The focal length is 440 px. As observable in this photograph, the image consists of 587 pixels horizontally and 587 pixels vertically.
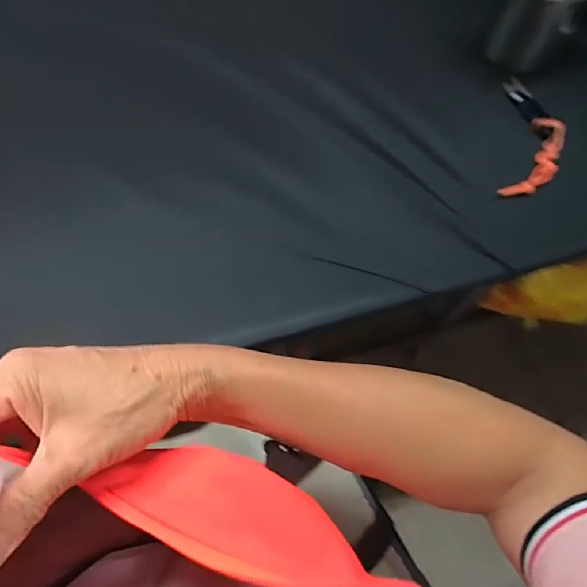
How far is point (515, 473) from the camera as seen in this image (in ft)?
0.76

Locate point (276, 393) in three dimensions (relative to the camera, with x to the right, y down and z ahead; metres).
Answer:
(-0.010, 0.056, 0.247)

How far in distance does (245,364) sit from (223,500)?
0.07 m

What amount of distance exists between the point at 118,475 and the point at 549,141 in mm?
518

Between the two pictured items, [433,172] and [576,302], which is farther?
[576,302]

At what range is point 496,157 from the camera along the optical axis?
46.2 centimetres

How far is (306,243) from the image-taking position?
0.51m

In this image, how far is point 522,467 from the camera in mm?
233

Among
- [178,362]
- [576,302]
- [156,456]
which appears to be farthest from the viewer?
[576,302]

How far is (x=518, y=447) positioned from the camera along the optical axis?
236 millimetres

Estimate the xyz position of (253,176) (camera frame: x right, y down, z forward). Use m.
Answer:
(-0.049, -0.144, 0.544)

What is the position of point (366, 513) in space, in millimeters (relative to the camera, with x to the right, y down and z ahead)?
(71, 214, 428)

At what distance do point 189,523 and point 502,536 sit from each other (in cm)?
18.2

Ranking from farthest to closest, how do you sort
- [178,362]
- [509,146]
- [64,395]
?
[509,146] > [178,362] > [64,395]

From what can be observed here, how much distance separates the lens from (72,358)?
21.9 cm

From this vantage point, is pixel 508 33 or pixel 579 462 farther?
pixel 508 33

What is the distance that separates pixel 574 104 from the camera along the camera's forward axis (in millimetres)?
663

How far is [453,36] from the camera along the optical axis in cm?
55.5

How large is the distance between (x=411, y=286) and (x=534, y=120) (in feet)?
0.83

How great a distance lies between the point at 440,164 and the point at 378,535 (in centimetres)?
38.9

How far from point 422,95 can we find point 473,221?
213mm

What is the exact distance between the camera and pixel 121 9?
710 millimetres

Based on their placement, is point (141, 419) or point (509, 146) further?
point (509, 146)
